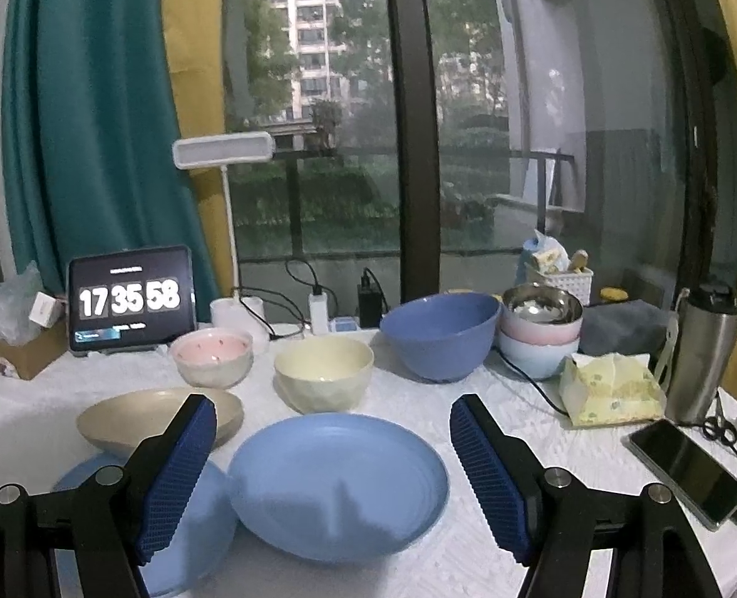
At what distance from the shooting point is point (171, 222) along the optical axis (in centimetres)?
61.5

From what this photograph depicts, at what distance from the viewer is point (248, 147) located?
536 mm

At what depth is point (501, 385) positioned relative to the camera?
1.621 feet

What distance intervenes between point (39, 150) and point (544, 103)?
1069mm

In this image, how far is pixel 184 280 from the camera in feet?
2.051

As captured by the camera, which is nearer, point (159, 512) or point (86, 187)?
point (159, 512)

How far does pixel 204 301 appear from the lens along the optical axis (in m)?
0.671

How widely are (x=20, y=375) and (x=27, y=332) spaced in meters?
0.078

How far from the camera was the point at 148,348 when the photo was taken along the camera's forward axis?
23.13 inches

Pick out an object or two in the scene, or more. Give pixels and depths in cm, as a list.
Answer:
- blue plate [338,483]: 33.2 cm

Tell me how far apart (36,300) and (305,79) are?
0.652 metres

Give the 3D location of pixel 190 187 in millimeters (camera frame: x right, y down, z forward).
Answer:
(-297, -188, 580)

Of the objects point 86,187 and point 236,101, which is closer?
point 86,187

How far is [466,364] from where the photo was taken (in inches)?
18.71

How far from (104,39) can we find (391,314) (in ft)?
2.355

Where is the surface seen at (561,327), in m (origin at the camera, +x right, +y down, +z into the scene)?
(0.239, 0.035, 0.433)

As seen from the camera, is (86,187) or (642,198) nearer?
(86,187)

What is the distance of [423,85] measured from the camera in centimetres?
64.7
